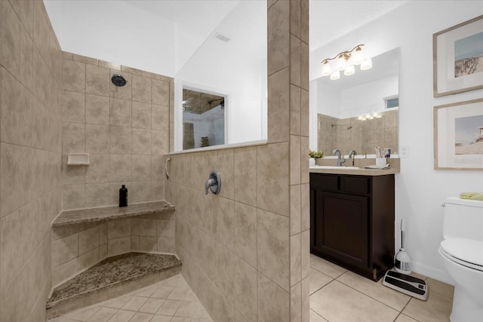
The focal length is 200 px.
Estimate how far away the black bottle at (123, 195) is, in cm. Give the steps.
Edge pixels: (123, 184), (122, 207)
Real size ≈ 23.6 cm
Size in the image = √((123 − 122)² + (207 − 184)²) = 23 px
Depth = focal length × real size / size in the image = 200 × 23.6 / 23 = 205.2 cm
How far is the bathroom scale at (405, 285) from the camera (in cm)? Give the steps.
Edge pixels: (384, 276), (428, 292)
Real size ≈ 37.5 cm
Size in the image = √((428 − 384)² + (292 − 276)²) = 47 px
Depth = focal length × real size / size in the image = 200 × 37.5 / 47 = 159.6 cm
